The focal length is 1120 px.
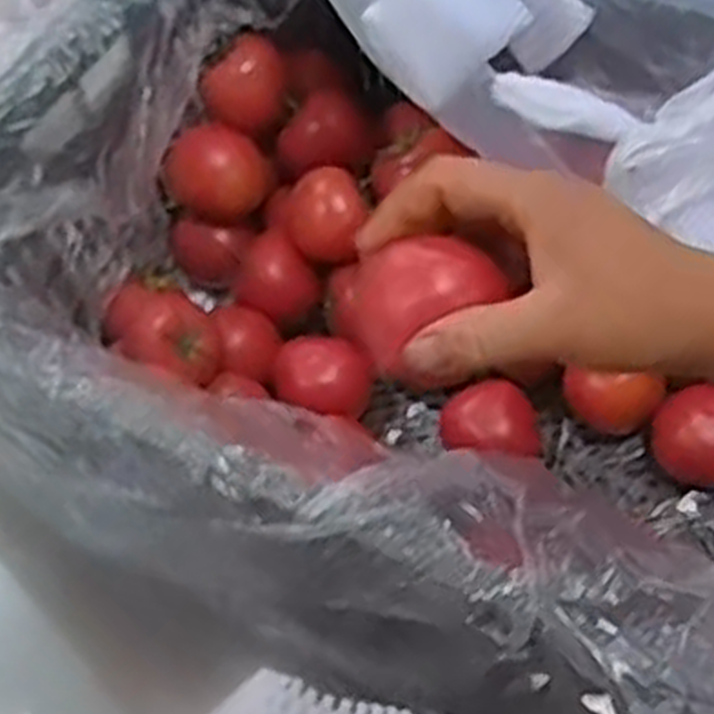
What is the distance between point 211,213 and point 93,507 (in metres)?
0.33

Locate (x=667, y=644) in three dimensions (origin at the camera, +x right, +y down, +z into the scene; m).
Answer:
(0.125, 0.115, 0.430)

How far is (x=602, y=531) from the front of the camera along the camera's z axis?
0.48 metres

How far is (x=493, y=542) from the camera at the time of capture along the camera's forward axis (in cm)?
46.3

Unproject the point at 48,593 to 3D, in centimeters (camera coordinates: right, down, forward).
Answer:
(-15.8, 12.4, 58.9)

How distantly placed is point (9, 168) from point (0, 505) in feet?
0.66

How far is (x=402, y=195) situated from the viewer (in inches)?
17.27

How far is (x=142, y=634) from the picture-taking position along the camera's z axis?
559 millimetres

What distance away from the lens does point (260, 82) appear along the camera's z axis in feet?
2.69

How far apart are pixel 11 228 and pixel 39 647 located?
0.777 feet

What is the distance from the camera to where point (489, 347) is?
413 millimetres

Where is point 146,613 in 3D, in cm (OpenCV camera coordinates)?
(-10.2, 12.7, 55.4)

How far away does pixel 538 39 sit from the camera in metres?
0.73

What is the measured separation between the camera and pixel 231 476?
0.51 m

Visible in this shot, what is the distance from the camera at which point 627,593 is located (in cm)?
44.2

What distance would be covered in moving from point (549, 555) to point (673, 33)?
39.6cm
